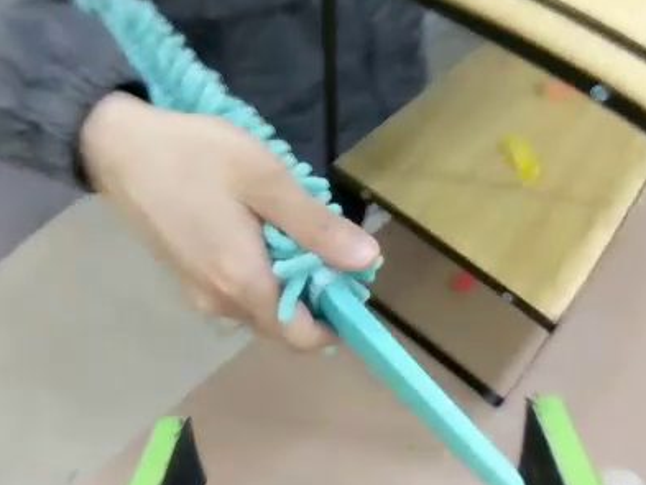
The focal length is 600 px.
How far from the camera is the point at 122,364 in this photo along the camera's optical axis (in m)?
1.496

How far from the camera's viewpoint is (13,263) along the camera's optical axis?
5.513ft

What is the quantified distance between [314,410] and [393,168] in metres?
0.216

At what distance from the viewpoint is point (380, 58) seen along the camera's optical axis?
646mm

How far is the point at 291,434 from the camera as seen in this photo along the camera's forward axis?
19.12 inches

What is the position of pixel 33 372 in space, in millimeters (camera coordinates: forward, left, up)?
(1481, 793, -357)

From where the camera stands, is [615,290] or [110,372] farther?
[110,372]

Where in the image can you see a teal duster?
(419,401)

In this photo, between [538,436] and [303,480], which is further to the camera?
[303,480]

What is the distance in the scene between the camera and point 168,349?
1.520 metres

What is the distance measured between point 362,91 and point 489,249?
12.63 inches

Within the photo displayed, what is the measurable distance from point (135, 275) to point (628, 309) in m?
1.388

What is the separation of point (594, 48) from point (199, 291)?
0.749 ft

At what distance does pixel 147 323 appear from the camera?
61.65 inches

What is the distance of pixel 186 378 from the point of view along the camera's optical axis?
1.473 meters

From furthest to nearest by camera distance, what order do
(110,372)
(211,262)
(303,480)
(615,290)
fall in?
(110,372) > (615,290) > (303,480) > (211,262)

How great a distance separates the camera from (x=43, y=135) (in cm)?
29.9

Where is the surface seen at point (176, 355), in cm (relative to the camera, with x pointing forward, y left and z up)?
(150.8, 38.1, -29.6)

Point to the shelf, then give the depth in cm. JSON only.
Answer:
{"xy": [444, 189], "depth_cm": 42.5}
